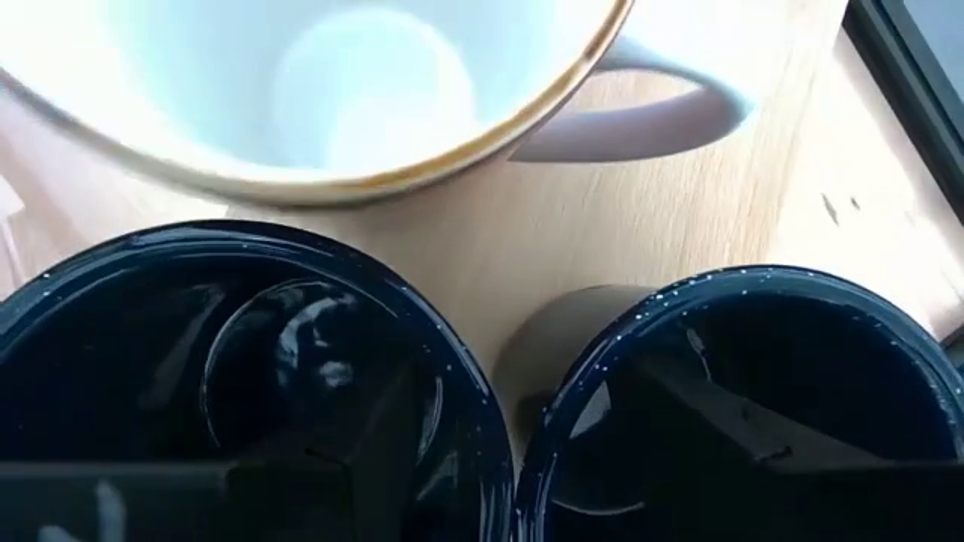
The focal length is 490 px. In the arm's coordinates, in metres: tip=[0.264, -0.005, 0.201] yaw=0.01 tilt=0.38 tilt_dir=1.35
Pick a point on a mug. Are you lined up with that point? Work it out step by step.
Mug: at (377, 103)
Spot straight below the gripper: (491, 326)
Gap right in the image ≈ -0.040 m
Gap up in the image ≈ 0.076 m
Image right, in the arm's axes = (cos(yaw), sin(yaw)) = (cos(0.01), sin(0.01)) = (1.000, 0.010)
Image up, in the arm's axes = (-sin(yaw), cos(yaw)) = (-0.010, 1.000)
Move = gap right × image right + gap up × image up = -0.040 × (1.000, 0.010) + 0.076 × (-0.010, 1.000) = (-0.041, 0.076) m
Goal = tip + move = (0.264, -0.005) + (-0.041, 0.076) = (0.223, 0.071) m
Distance to move = √((-0.041)² + 0.076²) = 0.086 m
Lined up (within 0.02 m)? 0.086 ≥ 0.02, so no
